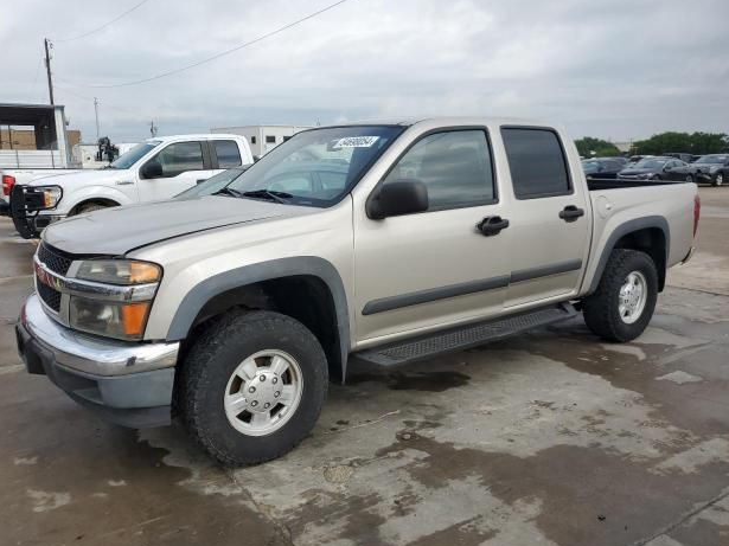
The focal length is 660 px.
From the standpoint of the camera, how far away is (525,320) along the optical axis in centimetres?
466

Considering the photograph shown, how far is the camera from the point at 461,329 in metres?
4.31

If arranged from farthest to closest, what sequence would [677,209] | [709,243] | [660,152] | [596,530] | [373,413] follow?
[660,152]
[709,243]
[677,209]
[373,413]
[596,530]

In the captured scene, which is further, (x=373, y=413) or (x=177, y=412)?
(x=373, y=413)

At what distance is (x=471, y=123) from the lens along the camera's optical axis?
14.3 ft

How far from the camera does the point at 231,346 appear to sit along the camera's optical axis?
316 centimetres

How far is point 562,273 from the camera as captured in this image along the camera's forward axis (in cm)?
479

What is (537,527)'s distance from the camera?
286cm

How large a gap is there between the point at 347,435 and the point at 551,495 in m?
1.20

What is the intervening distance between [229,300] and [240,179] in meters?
1.41

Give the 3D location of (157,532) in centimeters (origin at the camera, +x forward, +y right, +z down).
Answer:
(283, -89, 112)

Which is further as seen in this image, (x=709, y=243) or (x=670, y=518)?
(x=709, y=243)

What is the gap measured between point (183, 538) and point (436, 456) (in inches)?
54.0

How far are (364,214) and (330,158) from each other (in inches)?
26.2

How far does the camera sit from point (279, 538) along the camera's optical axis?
2789mm

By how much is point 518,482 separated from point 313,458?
106 cm

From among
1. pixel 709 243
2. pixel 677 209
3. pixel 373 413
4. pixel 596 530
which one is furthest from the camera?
pixel 709 243

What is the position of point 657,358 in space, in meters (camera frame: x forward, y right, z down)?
(5.21, 2.31, 0.67)

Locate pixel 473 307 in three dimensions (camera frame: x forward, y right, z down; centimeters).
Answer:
(429, 71, 22)

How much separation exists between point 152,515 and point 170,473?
1.36 feet

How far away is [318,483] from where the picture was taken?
10.6 feet

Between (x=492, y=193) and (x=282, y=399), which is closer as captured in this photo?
(x=282, y=399)

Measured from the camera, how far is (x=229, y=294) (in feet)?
11.2
